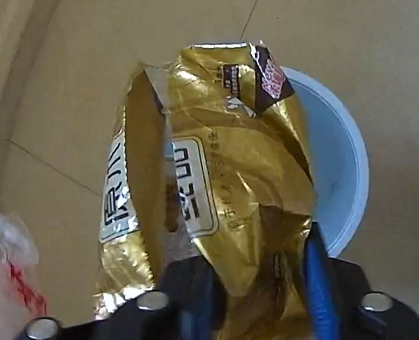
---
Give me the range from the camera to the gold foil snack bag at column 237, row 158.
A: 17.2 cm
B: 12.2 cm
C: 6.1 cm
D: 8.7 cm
B
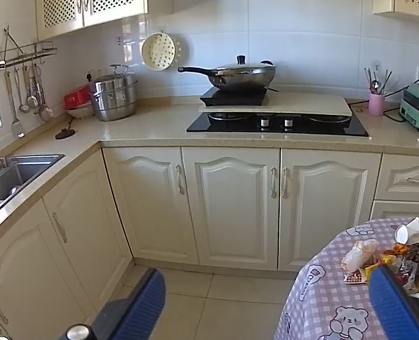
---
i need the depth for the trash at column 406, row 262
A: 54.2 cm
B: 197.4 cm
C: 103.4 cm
A
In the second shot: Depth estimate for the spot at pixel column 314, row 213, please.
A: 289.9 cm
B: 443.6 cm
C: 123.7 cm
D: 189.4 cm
C
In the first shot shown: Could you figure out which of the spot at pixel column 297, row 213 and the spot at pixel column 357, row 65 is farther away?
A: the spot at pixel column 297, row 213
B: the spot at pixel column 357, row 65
B
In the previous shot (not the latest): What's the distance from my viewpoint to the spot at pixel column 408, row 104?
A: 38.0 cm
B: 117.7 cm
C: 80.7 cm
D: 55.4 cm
D
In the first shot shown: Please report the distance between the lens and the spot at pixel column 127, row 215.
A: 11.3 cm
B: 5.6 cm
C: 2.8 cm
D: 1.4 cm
A
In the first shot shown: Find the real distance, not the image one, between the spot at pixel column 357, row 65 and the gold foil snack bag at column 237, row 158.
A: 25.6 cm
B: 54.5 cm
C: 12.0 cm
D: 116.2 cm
B
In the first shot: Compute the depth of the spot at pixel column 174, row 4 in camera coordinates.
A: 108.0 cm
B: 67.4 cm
B
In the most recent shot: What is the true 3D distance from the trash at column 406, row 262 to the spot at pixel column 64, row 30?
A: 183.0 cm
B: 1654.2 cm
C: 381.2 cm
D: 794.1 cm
A
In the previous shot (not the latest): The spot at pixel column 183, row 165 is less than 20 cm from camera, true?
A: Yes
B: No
A
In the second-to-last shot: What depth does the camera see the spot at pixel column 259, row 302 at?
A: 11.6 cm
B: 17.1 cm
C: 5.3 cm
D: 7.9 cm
A
